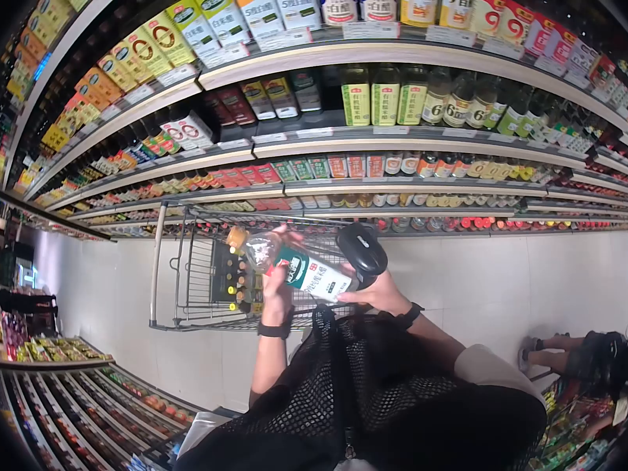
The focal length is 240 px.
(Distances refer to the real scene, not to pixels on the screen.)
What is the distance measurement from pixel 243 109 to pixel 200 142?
0.557 ft

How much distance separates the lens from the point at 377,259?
0.393 m

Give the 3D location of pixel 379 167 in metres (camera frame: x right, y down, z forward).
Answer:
(0.220, -0.228, 0.772)

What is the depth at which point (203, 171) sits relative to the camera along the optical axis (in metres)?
0.827

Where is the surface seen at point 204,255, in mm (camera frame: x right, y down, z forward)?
(-446, 82, 917)

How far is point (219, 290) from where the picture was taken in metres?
0.955

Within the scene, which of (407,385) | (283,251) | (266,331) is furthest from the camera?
(266,331)

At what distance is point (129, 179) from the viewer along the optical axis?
0.857 m

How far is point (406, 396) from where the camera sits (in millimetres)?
220

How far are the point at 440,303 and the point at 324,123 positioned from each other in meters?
1.304

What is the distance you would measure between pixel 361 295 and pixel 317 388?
0.198m

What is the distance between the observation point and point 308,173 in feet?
2.776

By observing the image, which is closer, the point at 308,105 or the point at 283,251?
the point at 283,251

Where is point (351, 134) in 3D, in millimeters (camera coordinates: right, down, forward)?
(98, -267, 597)

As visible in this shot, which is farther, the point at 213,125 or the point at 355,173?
the point at 355,173

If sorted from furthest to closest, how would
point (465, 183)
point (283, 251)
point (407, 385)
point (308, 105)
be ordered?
1. point (465, 183)
2. point (308, 105)
3. point (283, 251)
4. point (407, 385)

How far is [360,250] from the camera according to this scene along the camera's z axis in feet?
1.320

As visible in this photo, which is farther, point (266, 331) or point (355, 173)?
point (355, 173)

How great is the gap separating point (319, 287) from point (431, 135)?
495mm

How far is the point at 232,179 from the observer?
882 mm

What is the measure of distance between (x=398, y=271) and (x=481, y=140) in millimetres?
937

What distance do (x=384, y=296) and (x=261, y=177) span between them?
2.090ft

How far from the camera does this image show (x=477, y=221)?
1.206m
